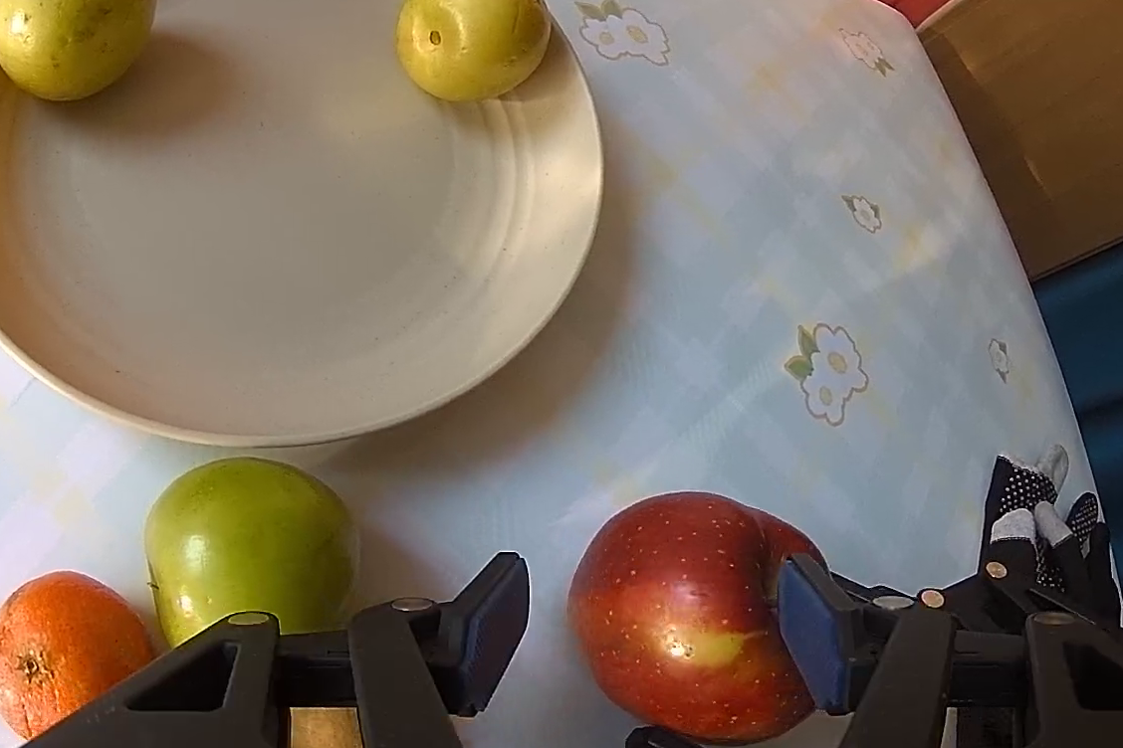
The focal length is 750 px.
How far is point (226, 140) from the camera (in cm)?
17.4
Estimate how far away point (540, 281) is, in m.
0.20
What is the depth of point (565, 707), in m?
0.19
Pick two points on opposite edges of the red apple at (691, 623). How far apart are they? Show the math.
Real span ≈ 5.4 cm
Opposite edges: (686, 735), (699, 492)
Span in pixels = √((699 - 686)² + (735 - 492)²) = 243 px
